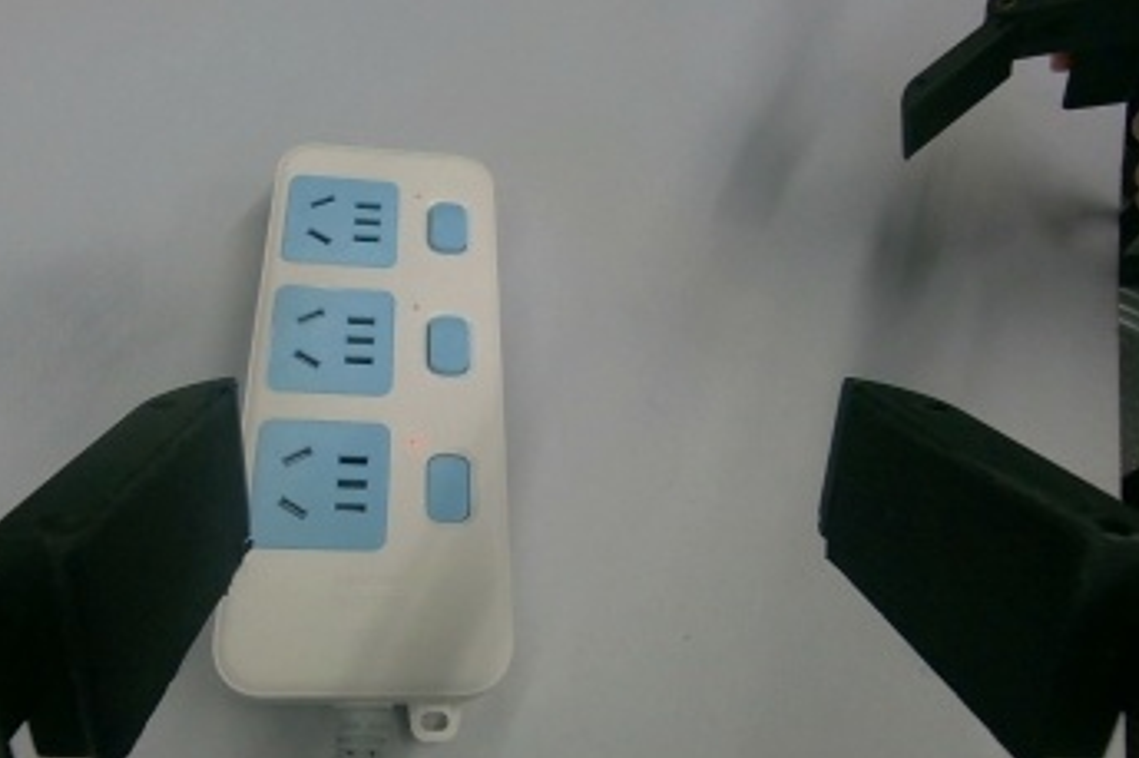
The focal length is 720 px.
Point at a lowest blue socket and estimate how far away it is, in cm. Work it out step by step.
Pixel: (322, 484)
Endpoints: (319, 422), (319, 547)
Size in pixels = 547 - 422 = 125 px
Physical size: about 3.3 cm
Distance from the camera = focal length * physical size / size in pixels = 720 * 3.3 / 125 = 19.0 cm
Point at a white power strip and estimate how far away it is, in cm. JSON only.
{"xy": [369, 418], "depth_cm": 19.2}
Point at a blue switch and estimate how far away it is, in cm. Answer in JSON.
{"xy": [451, 484], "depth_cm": 18.7}
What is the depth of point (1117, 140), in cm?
33.4
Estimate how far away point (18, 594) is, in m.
0.062
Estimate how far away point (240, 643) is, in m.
0.164
